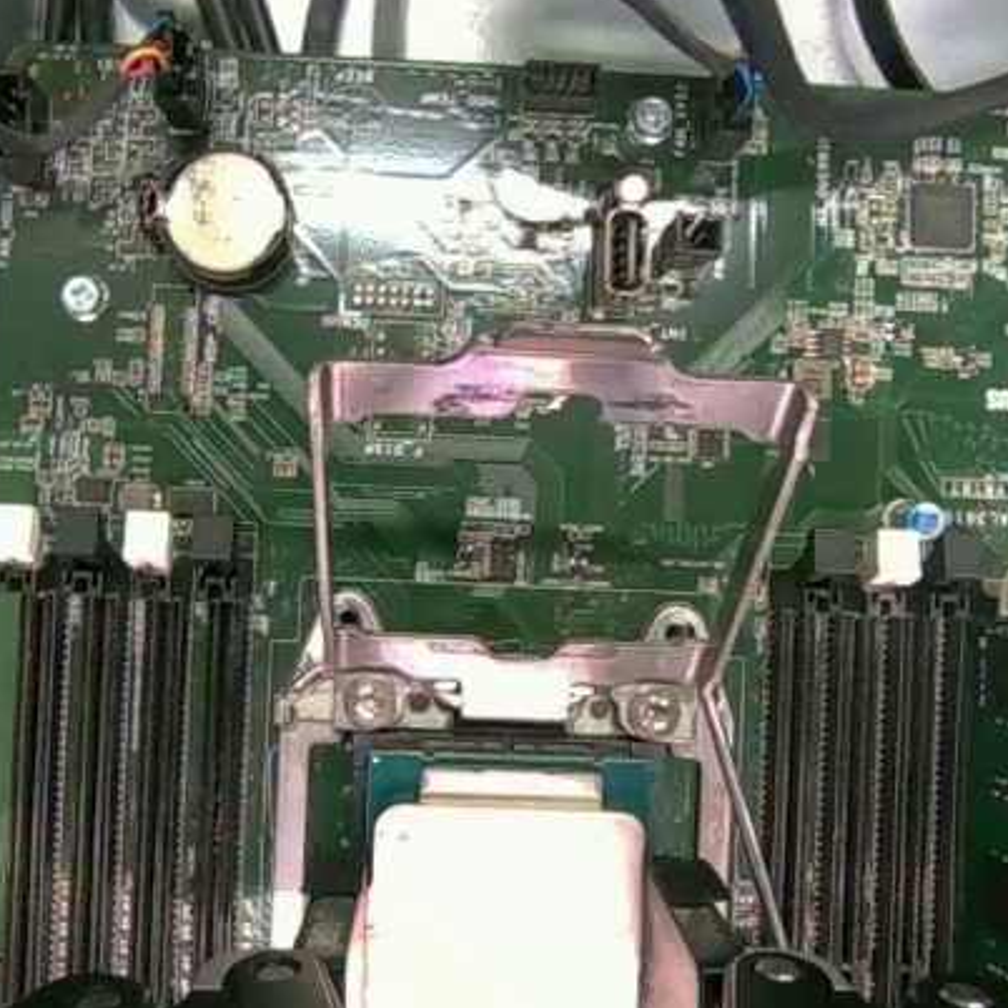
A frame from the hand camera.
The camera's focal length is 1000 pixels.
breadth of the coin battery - 2cm.
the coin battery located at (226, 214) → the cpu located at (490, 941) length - 12cm.
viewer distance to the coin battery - 16cm.
